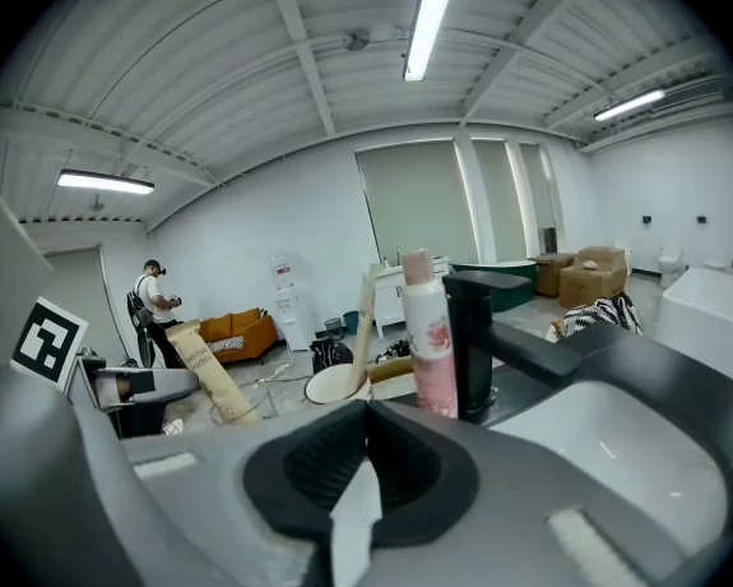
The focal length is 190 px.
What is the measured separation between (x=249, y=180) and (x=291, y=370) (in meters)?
2.83

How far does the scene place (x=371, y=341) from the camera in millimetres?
2323

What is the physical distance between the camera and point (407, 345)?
173.3 centimetres

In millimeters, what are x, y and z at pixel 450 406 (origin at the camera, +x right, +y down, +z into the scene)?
(98, 130, 191)

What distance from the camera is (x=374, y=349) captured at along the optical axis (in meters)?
2.13

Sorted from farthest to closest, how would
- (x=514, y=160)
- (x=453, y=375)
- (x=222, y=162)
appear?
(x=514, y=160), (x=222, y=162), (x=453, y=375)

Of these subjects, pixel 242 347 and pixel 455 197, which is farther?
pixel 455 197

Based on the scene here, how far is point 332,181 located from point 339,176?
131 mm

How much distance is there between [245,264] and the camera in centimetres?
270.6

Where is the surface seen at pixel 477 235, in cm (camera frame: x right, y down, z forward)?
(173.0, -92.7, 272.8)

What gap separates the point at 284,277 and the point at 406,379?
1973 mm

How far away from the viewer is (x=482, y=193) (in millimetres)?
2560

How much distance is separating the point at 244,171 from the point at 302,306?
2209mm

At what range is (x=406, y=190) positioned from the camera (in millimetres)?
2620

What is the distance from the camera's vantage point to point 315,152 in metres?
2.44

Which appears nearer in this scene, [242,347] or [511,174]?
[242,347]

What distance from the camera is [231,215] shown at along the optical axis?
101.15 inches

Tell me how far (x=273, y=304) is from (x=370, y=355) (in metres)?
1.77

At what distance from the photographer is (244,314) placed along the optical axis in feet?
8.77

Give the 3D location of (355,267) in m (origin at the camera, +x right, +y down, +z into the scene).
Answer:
(-0.164, -0.374, 2.730)

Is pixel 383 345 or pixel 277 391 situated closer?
pixel 277 391

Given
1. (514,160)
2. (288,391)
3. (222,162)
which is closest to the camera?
(288,391)

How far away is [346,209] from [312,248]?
715mm
